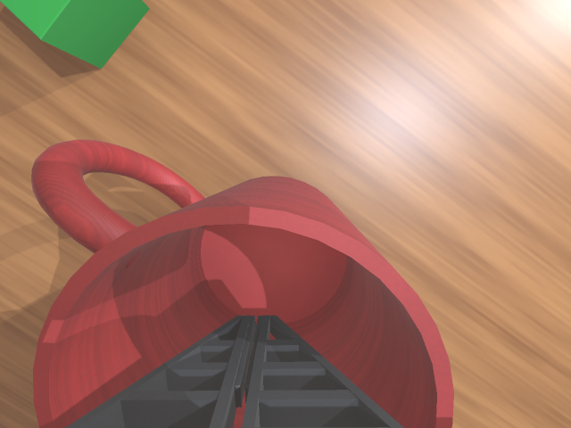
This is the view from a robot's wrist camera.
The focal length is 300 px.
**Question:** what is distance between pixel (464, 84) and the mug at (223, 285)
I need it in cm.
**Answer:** roughly 14.8 cm

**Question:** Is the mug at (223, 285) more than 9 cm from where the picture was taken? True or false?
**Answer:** True

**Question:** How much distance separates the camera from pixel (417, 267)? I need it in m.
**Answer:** That's 0.153 m.

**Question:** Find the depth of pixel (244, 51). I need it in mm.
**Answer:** That's 138 mm.

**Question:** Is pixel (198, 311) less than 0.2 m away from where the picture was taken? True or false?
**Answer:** True

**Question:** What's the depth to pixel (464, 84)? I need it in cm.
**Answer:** It's about 13.8 cm away.

